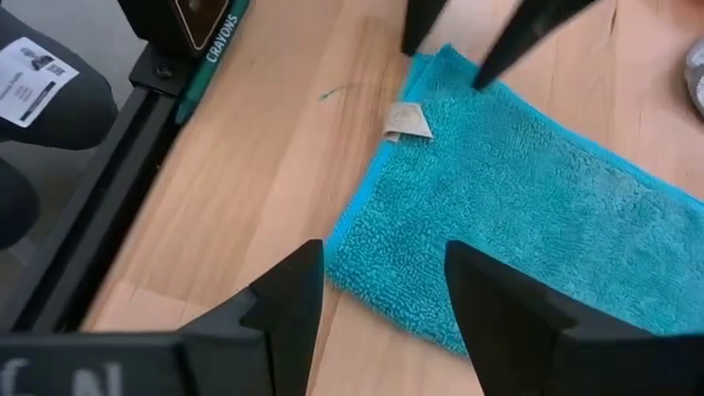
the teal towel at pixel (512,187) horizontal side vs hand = right
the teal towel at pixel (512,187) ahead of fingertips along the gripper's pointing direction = 8 centimetres
